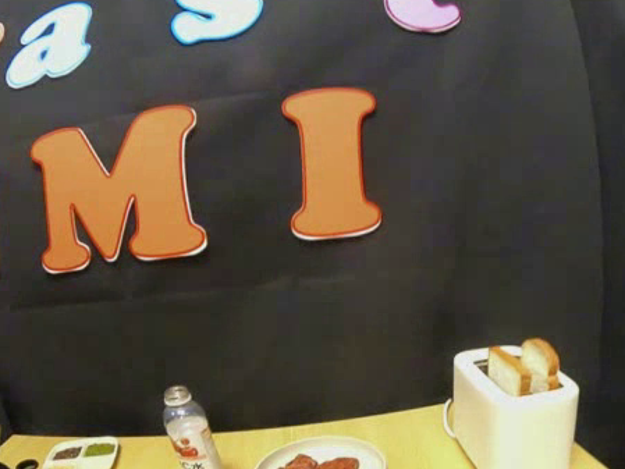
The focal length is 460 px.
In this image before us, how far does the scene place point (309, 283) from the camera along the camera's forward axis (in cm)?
81.7

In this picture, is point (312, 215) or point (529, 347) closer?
point (529, 347)

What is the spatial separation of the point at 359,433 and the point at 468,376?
0.935 feet

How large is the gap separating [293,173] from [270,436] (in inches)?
21.62

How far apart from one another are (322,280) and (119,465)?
56.4 centimetres

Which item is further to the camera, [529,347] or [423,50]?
[423,50]

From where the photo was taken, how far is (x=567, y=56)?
79.8 centimetres

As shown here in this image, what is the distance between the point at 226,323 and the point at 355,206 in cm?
34.4

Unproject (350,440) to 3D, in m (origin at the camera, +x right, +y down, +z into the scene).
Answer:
(0.048, 0.374, 0.646)

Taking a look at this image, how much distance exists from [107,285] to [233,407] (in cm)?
36.8

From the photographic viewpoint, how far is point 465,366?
563 mm

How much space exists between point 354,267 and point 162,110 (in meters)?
0.504

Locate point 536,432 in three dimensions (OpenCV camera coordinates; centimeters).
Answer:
(25.3, 26.1, 42.1)

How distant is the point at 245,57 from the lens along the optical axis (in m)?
0.795

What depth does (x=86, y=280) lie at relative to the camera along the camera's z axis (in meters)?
0.810

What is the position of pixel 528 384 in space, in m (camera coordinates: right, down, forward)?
(0.248, 0.198, 0.447)

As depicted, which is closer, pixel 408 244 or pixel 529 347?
pixel 529 347

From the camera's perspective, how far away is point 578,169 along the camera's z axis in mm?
806

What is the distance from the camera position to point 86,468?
640mm

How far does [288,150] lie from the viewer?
2.641 feet

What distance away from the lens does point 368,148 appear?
806 millimetres
